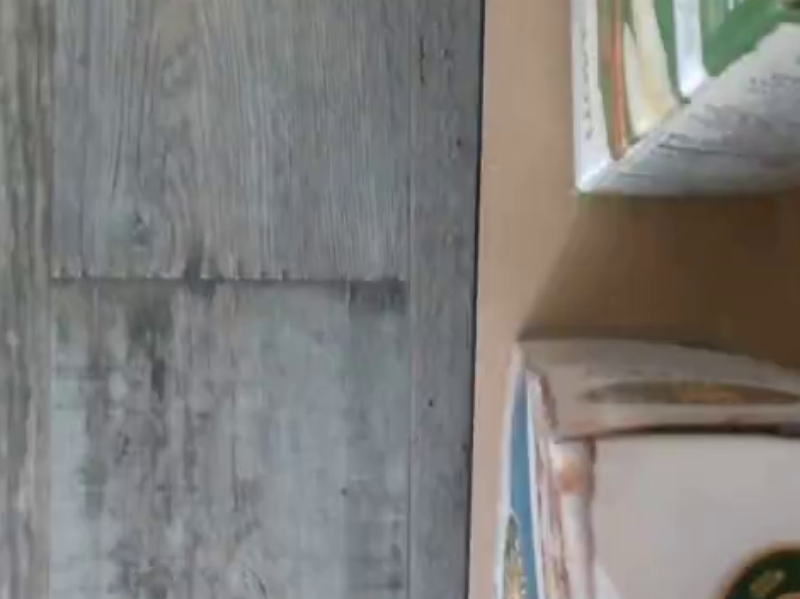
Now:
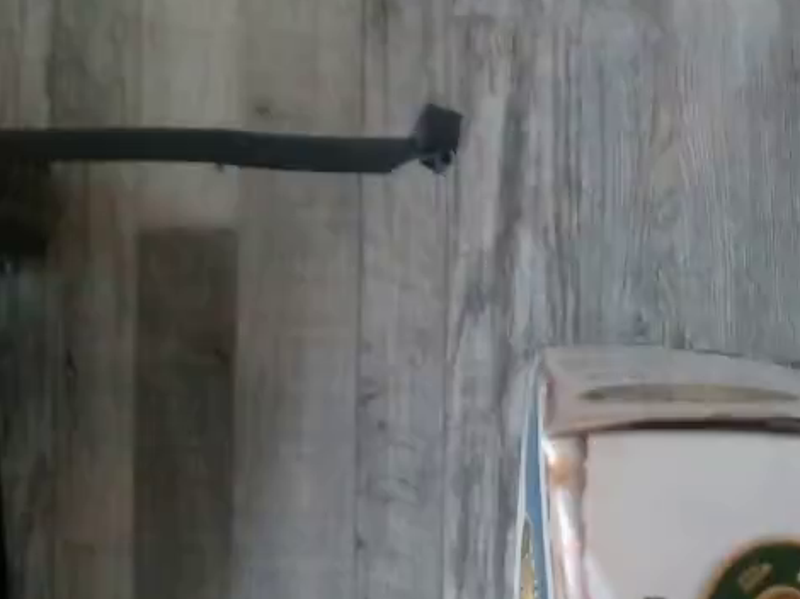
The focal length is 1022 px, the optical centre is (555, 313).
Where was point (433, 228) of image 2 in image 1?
out of view
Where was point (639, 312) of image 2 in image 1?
[137, 211]
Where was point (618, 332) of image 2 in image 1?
[108, 239]
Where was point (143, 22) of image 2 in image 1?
out of view
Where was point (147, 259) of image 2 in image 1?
out of view
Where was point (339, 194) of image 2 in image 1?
out of view
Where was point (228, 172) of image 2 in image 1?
out of view
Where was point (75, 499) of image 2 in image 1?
out of view
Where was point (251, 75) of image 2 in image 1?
out of view
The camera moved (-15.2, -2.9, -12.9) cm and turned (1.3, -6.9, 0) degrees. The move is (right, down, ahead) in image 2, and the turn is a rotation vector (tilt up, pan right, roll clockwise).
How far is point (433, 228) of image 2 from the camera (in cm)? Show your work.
Match in image 1: out of view, so can't triangulate
Depth by eye ~ 54.2 cm
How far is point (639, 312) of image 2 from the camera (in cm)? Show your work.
Match in image 1: (137, 211)
Lens distortion: small
With the camera's turn undone = (137, 211) rotated by (-1.3, 6.9, 0) degrees = (275, 238)
Disparity in x = 275 - 639 = -364 px
Pixels from centre = 275 - 555 = -280 px
Depth = (focal length * move right - pixels from centre * move ahead) / disparity = (1022 * (-15.2) - (-280) * (-12.9)) / (-364) = (-15534.4 - 3612) / (-364) = -19146.4 / (-364) = 52.6 cm
